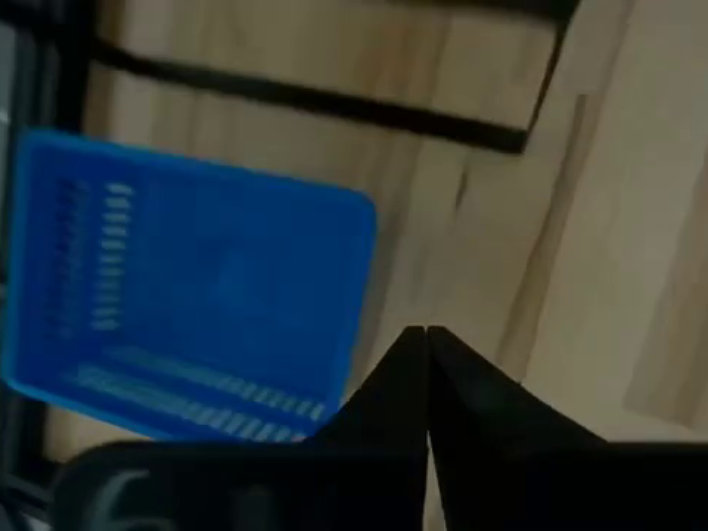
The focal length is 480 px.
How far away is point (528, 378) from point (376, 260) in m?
0.088

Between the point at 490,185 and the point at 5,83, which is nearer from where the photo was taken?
the point at 490,185

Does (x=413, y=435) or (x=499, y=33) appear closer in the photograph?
(x=413, y=435)

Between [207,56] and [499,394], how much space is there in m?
0.224

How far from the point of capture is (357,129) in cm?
21.9

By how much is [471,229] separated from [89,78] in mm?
210

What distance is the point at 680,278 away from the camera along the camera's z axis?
18.8 cm

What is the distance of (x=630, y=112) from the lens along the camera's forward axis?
186 millimetres

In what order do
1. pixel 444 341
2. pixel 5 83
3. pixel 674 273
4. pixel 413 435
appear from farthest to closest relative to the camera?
pixel 5 83
pixel 674 273
pixel 444 341
pixel 413 435

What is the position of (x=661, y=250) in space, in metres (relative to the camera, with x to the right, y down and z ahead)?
(0.128, -0.006, 0.189)

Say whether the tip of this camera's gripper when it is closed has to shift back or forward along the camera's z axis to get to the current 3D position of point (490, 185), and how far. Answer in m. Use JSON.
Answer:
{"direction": "forward", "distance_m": 0.097}

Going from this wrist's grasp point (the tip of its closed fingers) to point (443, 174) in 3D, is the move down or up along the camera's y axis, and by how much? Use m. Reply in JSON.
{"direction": "up", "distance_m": 0.060}

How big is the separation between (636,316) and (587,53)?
4.39 inches

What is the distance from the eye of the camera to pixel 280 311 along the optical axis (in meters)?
0.240

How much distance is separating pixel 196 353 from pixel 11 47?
0.185 metres

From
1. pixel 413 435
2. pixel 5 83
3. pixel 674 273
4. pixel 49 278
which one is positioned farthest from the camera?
pixel 5 83

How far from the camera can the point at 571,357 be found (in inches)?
8.04

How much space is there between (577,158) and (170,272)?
0.204 metres

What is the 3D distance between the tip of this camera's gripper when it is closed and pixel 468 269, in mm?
111

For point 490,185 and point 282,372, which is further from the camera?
point 282,372

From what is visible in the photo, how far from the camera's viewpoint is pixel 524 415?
64 mm

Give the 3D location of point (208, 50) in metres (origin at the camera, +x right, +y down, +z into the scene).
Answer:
(-0.070, -0.103, 0.235)

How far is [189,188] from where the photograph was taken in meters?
0.245

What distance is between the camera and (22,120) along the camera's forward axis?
262mm

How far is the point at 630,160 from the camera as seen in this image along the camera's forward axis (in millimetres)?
188

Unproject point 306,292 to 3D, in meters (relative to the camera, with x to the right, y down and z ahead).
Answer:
(-0.023, 0.013, 0.235)

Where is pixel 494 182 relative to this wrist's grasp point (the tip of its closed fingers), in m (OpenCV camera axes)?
(0.044, -0.057, 0.097)
